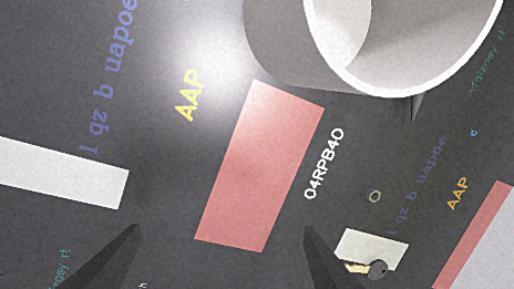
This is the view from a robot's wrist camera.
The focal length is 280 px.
Under 8.9 cm from my fingertips to the nut? (Y/N)
N
What left-right shift would put the TCP in line with the spot at pixel (173, 274) (cm)?
left: 3.9 cm
Left or right of the gripper: the key?
right
